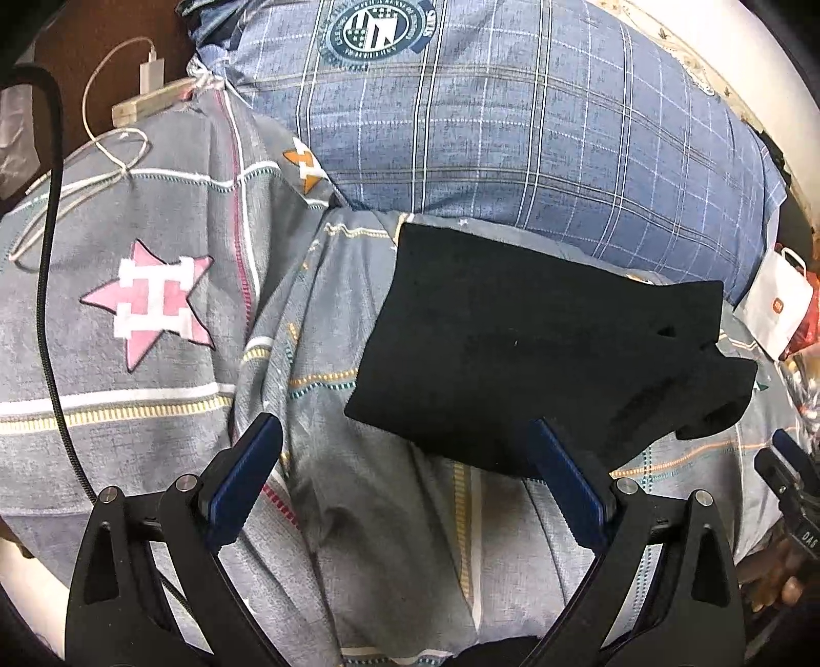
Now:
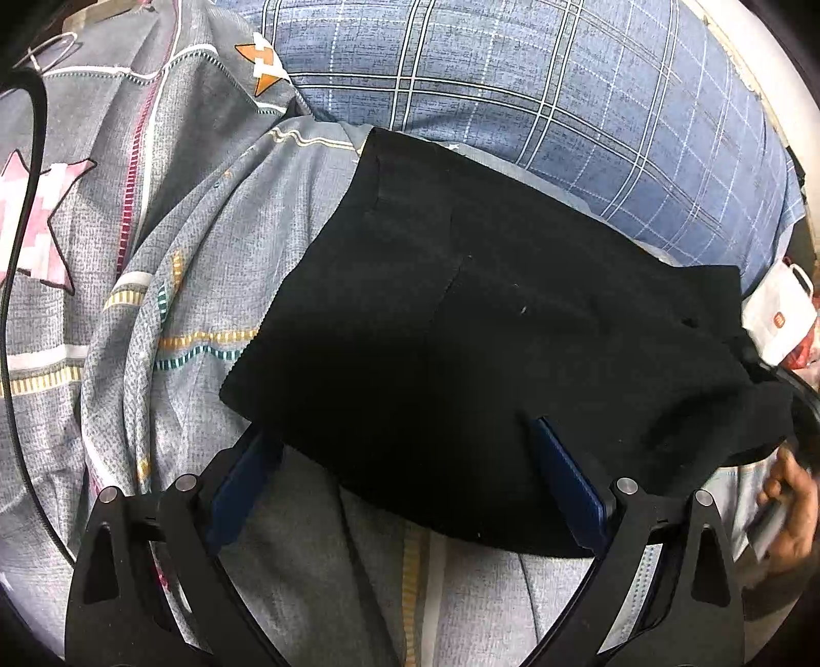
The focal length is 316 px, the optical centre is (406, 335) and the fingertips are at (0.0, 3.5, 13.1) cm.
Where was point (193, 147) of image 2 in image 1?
[275, 244]
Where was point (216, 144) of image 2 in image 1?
[287, 239]
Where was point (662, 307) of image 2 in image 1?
[641, 325]
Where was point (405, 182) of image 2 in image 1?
[433, 265]
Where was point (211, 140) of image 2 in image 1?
[283, 237]
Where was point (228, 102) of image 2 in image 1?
[291, 207]
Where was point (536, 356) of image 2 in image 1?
[538, 375]
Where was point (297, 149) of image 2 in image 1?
[348, 240]
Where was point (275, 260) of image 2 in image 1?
[355, 327]
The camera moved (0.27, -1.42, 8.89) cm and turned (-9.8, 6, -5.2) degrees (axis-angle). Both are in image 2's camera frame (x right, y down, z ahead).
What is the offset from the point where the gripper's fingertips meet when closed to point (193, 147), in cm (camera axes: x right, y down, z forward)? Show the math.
Match in image 1: (275, 244)
Lens distortion: too large to triangulate
Estimated depth ≈ 14.1 cm
Right of the camera ≈ -13.6 cm
Down from the camera ≈ -12.0 cm
Offset = (right, down, depth) − fingertips = (-13.6, -12.0, 14.1) − (0.0, 3.5, 13.1) = (-13.6, -15.5, 1.0) cm
Between the fingers? no
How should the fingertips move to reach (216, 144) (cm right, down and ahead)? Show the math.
Match in image 1: (287, 239)
Lens distortion: too large to triangulate
Estimated depth ≈ 16.7 cm
Right of the camera ≈ -13.8 cm
Down from the camera ≈ -13.8 cm
Offset = (right, down, depth) − fingertips = (-13.8, -13.8, 16.7) − (0.0, 3.5, 13.1) = (-13.8, -17.3, 3.6) cm
Between the fingers? no
